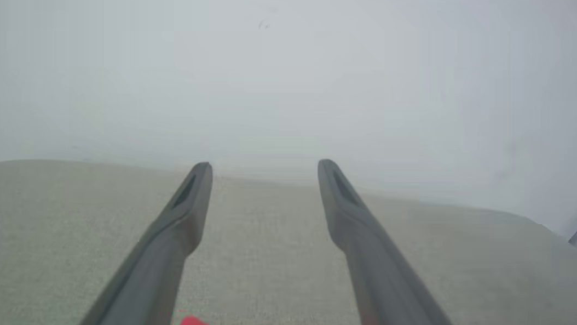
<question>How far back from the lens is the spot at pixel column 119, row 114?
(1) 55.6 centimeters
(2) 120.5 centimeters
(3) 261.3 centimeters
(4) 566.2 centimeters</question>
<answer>(1)</answer>
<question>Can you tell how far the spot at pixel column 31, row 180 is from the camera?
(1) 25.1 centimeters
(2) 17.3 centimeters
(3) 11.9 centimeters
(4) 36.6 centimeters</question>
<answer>(4)</answer>
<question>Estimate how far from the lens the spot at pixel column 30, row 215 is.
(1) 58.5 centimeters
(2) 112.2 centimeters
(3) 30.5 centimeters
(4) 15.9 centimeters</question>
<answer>(3)</answer>
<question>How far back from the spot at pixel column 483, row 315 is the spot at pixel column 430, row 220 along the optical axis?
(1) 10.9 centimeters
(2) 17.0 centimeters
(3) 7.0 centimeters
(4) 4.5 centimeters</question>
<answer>(2)</answer>
